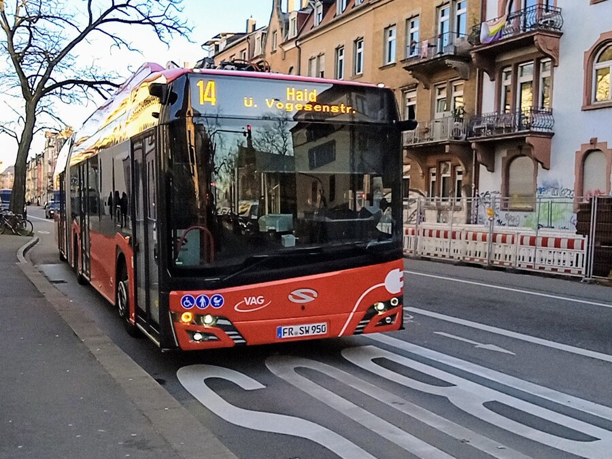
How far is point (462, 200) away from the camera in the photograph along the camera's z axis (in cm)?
2268

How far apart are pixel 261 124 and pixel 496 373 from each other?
10.8ft

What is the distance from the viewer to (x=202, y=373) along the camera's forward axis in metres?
7.14

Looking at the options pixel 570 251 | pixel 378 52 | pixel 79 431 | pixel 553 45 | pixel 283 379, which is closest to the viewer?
pixel 79 431

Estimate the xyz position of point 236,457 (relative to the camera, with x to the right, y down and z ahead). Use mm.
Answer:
(-431, 1432, 4676)

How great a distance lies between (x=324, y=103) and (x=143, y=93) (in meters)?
2.24

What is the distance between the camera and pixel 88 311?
11237 mm

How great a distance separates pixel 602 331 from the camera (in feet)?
31.7

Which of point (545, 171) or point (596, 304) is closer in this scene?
point (596, 304)

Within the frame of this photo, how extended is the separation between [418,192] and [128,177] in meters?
23.5

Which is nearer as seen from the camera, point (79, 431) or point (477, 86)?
point (79, 431)

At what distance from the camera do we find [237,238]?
6750 mm

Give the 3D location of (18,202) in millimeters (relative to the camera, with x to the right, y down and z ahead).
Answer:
(-12043, -1113, 31777)

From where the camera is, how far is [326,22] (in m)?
40.0

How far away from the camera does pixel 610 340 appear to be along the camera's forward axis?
9.02 meters

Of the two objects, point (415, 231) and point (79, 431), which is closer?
point (79, 431)

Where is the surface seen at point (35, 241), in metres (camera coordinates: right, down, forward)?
(-9.59, 0.41, 26.81)

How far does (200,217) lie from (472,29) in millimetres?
22866

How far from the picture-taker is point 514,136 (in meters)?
24.3

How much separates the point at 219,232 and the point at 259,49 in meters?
46.1

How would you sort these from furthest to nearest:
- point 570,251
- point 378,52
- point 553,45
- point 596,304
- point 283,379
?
point 378,52 > point 553,45 > point 570,251 > point 596,304 > point 283,379

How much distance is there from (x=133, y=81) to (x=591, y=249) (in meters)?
11.4

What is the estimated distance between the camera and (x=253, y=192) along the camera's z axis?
6.81 meters
